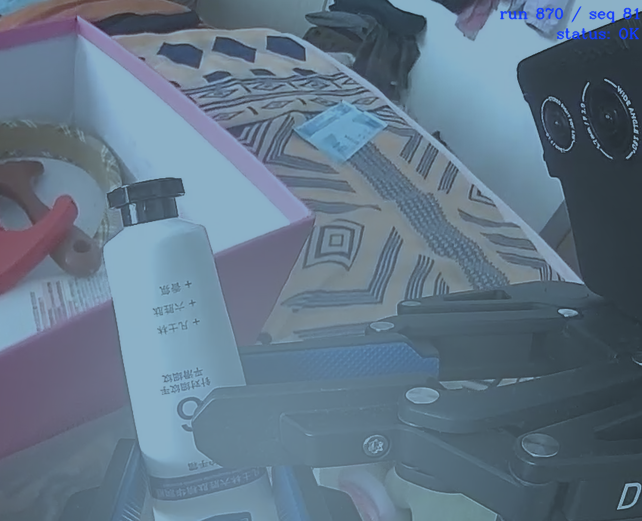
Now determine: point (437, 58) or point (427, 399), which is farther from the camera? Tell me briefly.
Of the two, point (437, 58) and point (427, 399), the farther is point (437, 58).
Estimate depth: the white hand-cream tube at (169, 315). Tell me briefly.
Looking through the camera, the white hand-cream tube at (169, 315) is about 9.5 cm away.
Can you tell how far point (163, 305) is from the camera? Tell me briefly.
Measured from the camera, point (163, 305) is 9.4 cm away.
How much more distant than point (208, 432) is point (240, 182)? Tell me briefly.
Relative to point (208, 432), point (240, 182) is further back by 12.1 cm.
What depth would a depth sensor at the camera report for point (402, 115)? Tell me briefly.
Point (402, 115) is at a depth of 56.9 cm.
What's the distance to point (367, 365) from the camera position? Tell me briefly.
From the viewpoint of this photo, point (367, 365) is 11.9 cm away.
